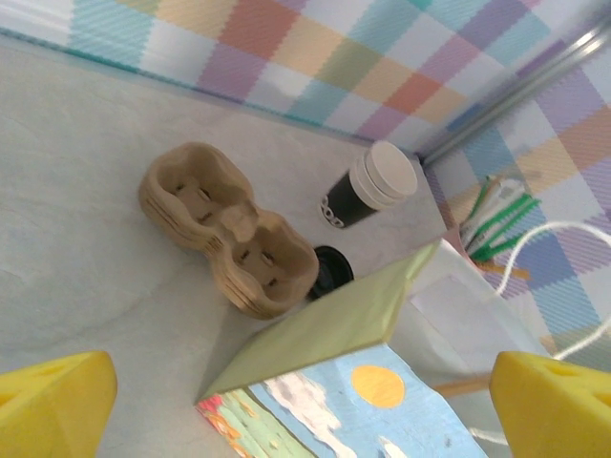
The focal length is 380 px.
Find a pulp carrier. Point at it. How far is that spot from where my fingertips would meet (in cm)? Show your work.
Where the fingertips would meet: pixel (303, 372), depth ≈ 9.3 cm
Pulp carrier: pixel (230, 230), depth ≈ 39.9 cm
Ahead = object depth - fingertip depth = 39.9 - 9.3 = 30.6 cm
Right of the fingertips ≈ -7.5 cm
Down from the fingertips ≈ -3.5 cm
Distance = √(ahead² + right² + down²) = √(30.6² + (-7.5)² + (-3.5)²) = 31.7 cm
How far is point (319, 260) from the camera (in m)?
0.541
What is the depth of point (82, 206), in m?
0.400
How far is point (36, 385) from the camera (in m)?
0.071
